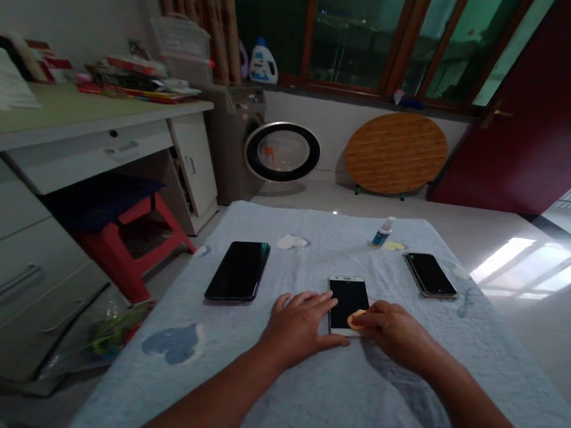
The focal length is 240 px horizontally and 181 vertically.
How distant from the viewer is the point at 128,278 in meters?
0.948

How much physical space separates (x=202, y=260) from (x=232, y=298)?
0.159 metres

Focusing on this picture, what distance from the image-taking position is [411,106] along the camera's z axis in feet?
5.570

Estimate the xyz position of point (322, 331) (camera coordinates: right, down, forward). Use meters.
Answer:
(0.058, 0.245, 0.351)

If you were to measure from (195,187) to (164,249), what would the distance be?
384 millimetres

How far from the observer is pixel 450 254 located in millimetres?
527

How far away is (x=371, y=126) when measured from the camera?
1745mm

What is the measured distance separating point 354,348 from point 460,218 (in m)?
1.857

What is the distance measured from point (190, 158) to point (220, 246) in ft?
2.363

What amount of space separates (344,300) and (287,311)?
0.152 metres

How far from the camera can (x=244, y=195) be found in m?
1.716

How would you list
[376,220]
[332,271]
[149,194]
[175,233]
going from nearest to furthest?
[332,271] → [376,220] → [149,194] → [175,233]

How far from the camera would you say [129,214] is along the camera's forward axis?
0.889 metres

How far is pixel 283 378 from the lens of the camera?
0.291m

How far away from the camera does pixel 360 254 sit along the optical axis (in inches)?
20.45

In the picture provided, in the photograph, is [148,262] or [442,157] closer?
[148,262]

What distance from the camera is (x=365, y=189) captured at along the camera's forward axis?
2012 millimetres

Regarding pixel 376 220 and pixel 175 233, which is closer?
pixel 376 220

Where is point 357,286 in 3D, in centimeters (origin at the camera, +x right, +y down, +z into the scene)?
(14.0, 18.8, 42.8)

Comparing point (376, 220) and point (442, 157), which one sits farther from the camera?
point (442, 157)

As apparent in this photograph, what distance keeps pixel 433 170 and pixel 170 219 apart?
1900 millimetres

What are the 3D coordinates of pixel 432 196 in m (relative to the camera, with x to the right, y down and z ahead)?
(1.350, -0.222, 1.953)

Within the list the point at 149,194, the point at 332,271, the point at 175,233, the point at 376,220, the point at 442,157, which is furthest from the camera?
the point at 442,157
